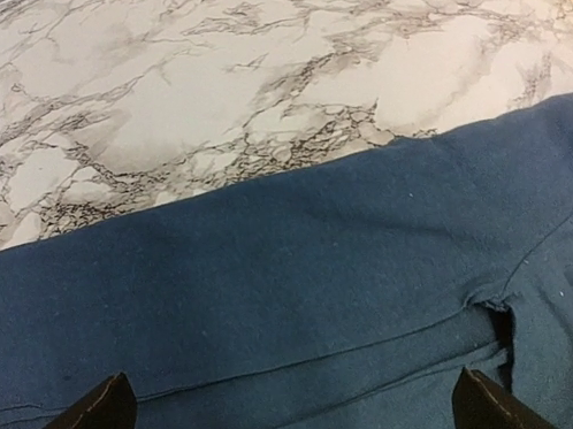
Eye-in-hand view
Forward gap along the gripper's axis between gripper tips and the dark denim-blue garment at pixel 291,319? around 9.8 centimetres
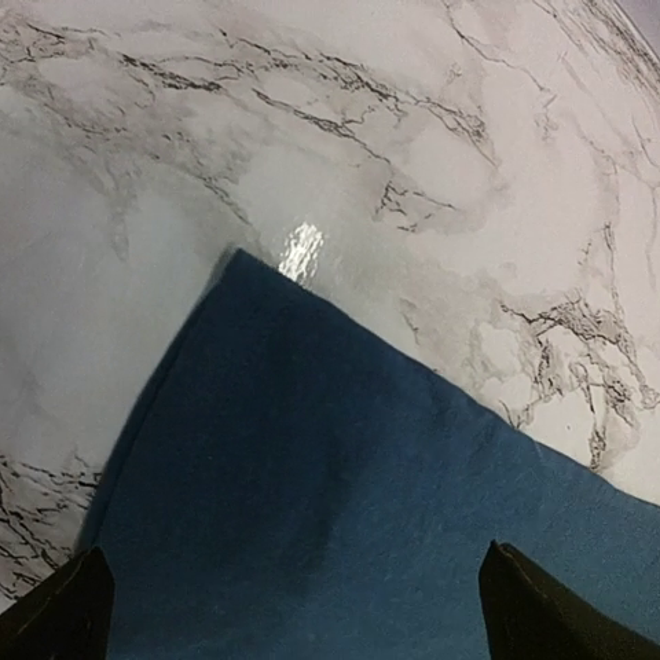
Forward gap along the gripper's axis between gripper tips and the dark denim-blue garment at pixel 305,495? around 4.6 centimetres
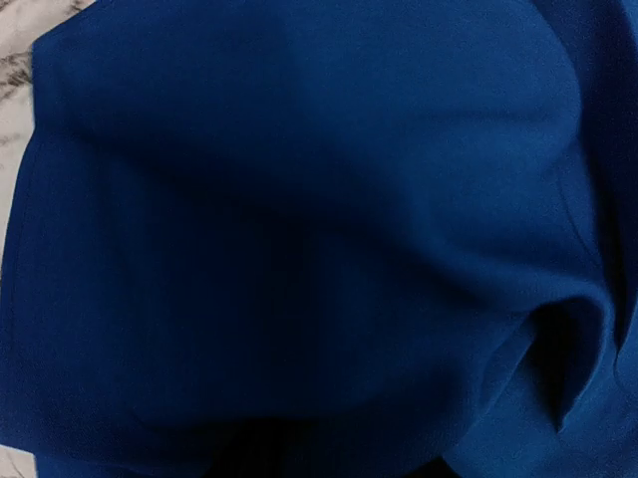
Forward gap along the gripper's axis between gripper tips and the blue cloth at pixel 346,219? around 1.3 centimetres
